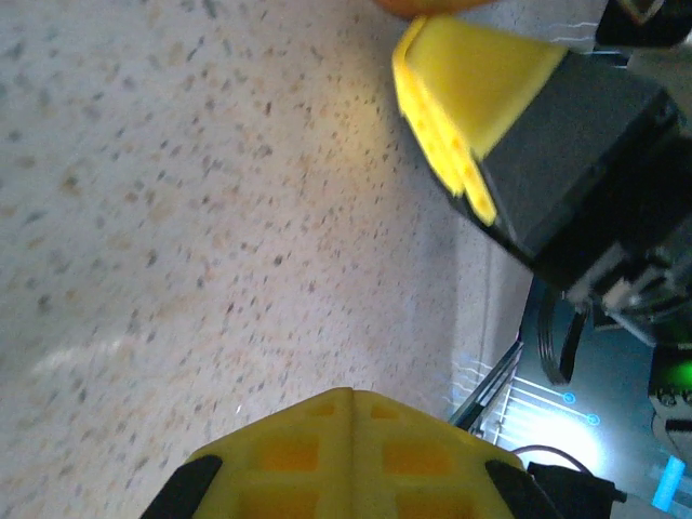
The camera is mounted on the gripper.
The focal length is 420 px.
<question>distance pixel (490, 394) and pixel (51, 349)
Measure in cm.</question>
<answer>55.5 cm or so.</answer>
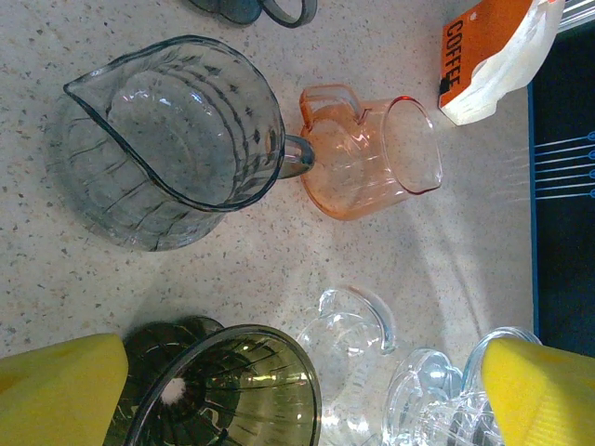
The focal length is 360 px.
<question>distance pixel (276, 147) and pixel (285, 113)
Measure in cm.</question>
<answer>13.6 cm or so.</answer>
